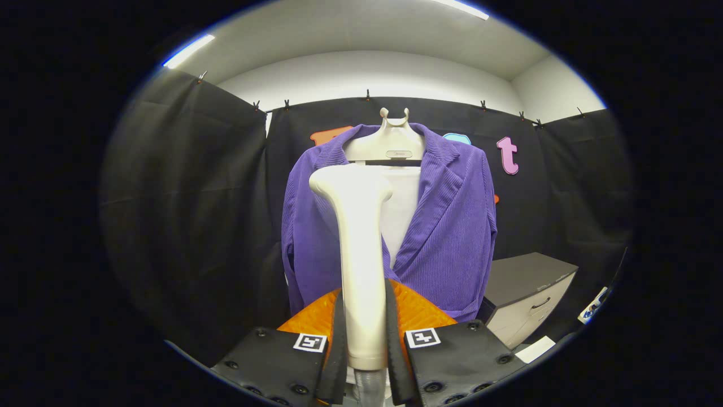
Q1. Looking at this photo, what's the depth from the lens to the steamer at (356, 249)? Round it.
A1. Approximately 5 inches

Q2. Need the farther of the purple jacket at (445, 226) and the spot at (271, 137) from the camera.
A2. The spot at (271, 137)

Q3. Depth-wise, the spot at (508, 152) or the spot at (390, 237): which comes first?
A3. The spot at (390, 237)

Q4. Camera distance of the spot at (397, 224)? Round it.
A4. Approximately 13 inches

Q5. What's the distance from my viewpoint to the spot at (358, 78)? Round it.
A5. Approximately 42 inches

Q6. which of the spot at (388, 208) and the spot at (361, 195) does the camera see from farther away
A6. The spot at (388, 208)

